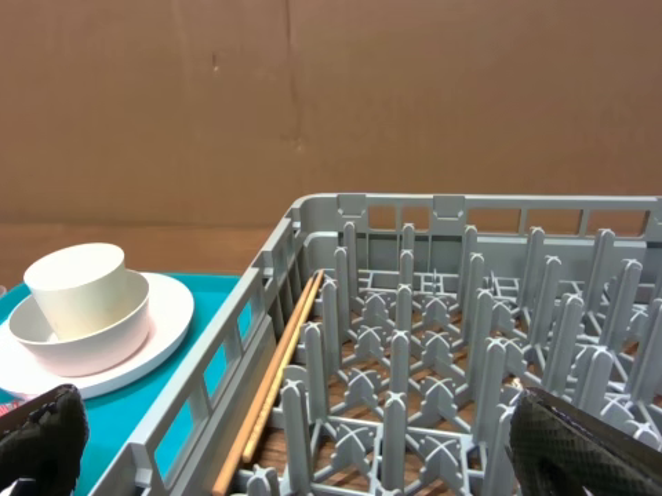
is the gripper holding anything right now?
no, nothing
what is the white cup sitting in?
a bowl
Is the spot at pixel (x=378, y=245) nearer the camera than the spot at pixel (x=584, y=167), or is it the reverse?
The spot at pixel (x=378, y=245) is the nearer one.
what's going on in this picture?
a gripper is over a grey plastic dish rack with two wooden sticks in it, beside a blue tray holding a stacked white plate, bowl and cup.
distance camera the spot at pixel (x=272, y=334)
(Unit: m) Roughly is fine.
About 0.35 meters from the camera.
What distance is the thin wooden stick @ (x=284, y=361) from the camera at in m? Roughly is fine.
About 0.35 meters.
Along the viewing direction, how far away is the spot at pixel (x=647, y=204) in m? Roughly is fine.
The spot at pixel (x=647, y=204) sits about 0.40 meters away.
